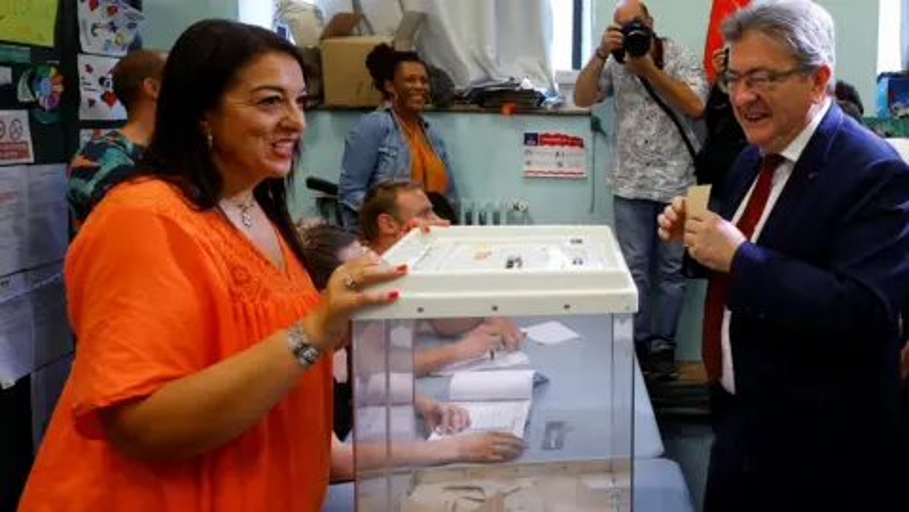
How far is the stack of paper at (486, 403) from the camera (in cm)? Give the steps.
Opposite edges: (448, 395), (531, 395)
Physical size ≈ 13.7 cm
Apparent size = 531 − 448 = 83 px
Focal length ≈ 860 px
Depth = focal length × physical size ÷ apparent size = 860 × 13.7 ÷ 83 = 142.0 cm
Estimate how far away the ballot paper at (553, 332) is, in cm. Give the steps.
Opposite edges: (520, 329), (579, 337)
Physical size ≈ 8.2 cm
Apparent size = √((579 − 520)² + (337 − 329)²) = 60 px
Depth = focal length × physical size ÷ apparent size = 860 × 8.2 ÷ 60 = 117.5 cm
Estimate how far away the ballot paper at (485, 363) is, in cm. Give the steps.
Opposite edges: (431, 373), (528, 361)
Physical size ≈ 15.6 cm
Apparent size = √((528 − 431)² + (373 − 361)²) = 98 px
Depth = focal length × physical size ÷ apparent size = 860 × 15.6 ÷ 98 = 136.9 cm
